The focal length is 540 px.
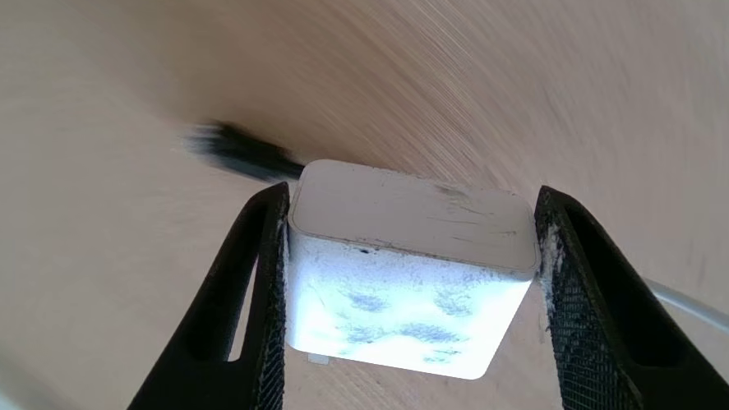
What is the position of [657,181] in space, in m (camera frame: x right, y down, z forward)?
(0.071, -0.006, 0.128)

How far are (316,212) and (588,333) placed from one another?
59 mm

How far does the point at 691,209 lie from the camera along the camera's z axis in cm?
12.7

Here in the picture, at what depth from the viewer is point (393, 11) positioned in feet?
0.46

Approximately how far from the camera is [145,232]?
219mm

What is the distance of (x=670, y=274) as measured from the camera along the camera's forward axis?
0.443 ft

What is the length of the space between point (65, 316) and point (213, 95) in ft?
0.59

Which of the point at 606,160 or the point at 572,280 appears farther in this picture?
the point at 606,160

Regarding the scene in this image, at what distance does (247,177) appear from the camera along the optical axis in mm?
181

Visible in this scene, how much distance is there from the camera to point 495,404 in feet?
0.60

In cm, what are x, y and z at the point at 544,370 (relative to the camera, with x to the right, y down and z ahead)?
(5.8, 5.4, 16.9)

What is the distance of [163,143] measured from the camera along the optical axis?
0.19 metres

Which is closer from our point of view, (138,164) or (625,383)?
(625,383)

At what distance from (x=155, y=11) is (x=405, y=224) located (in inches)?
4.39

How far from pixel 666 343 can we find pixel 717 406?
13mm

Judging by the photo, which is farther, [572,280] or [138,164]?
[138,164]

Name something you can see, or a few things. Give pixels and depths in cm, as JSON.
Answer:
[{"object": "small white cube-shaped adapter", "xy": [408, 276], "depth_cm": 11.6}]

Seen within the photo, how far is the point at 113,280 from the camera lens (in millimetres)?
247
